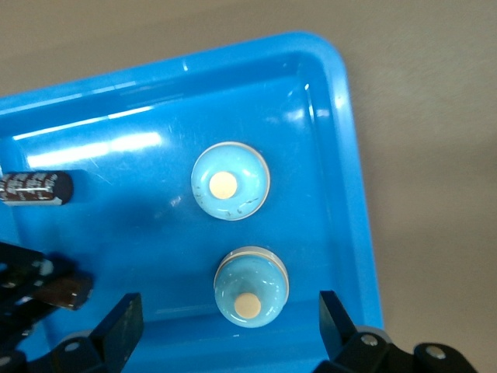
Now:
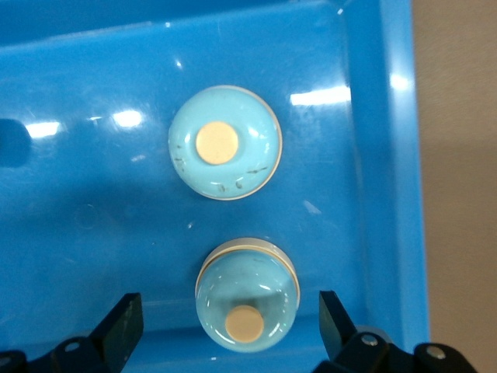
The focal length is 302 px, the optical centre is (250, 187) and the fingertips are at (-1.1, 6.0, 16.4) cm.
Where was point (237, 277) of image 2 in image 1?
[242, 274]
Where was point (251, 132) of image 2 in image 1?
[246, 175]
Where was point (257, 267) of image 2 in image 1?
[256, 267]
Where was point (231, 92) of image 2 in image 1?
[231, 148]
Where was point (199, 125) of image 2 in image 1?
[211, 173]
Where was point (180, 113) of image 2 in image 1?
[198, 164]
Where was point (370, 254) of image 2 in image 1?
[339, 256]
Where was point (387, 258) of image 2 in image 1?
[348, 258]
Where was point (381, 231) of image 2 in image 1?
[343, 238]
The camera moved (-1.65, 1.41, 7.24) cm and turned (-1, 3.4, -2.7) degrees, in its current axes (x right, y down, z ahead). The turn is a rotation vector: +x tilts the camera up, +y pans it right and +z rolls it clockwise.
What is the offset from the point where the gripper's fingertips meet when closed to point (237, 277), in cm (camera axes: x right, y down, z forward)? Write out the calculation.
Match in image 1: (242, 274)
Lens distortion: small
Without the rotation = (242, 274) rotated by (1, -3.4, 2.7) degrees = (220, 268)
Shift in x = 220 - 237 = -17 px
Pixels from centre = 220 - 250 = -30 px
Depth = (focal length * move right - pixels from centre * move ahead) / shift = (302 * (-1.65) - (-30) * 7.24) / (-17) = (-498.3 - (-217.2)) / (-17) = -281.1 / (-17) = 16.5 cm
Right of the camera = (x - centre x) * depth / focal length = (237 - 250) * 16.5 / 302 = -0.7 cm
Down from the camera = (y - centre y) * depth / focal length = (277 - 187) * 16.5 / 302 = 4.9 cm
From the fingertips = (right, down, depth) - fingertips = (-0.7, 4.9, 16.5) - (-1.1, 6.0, 16.4) = (0.4, -1.1, 0.1) cm
Between the fingers? maybe
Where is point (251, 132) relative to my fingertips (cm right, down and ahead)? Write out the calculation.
Match in image 1: (246, 175)
Lens distortion: small
Without the rotation = (246, 175) rotated by (1, -3.4, 2.7) degrees = (229, 169)
Shift in y = 169 - 132 = 37 px
Pixels from centre = 169 - 187 = -18 px
Depth = (focal length * move down - pixels from centre * move ahead) / shift = (302 * 1.41 - (-18) * 7.24) / 37 = (425.82 - (-130.32)) / 37 = 556.14 / 37 = 15.0 cm
Right of the camera = (x - centre x) * depth / focal length = (251 - 250) * 15.0 / 302 = 0.0 cm
Down from the camera = (y - centre y) * depth / focal length = (132 - 187) * 15.0 / 302 = -2.7 cm
From the fingertips = (right, down, depth) - fingertips = (0.0, -2.7, 15.0) - (-1.1, 6.0, 16.4) = (1.1, -8.7, -1.4) cm
Between the fingers? no
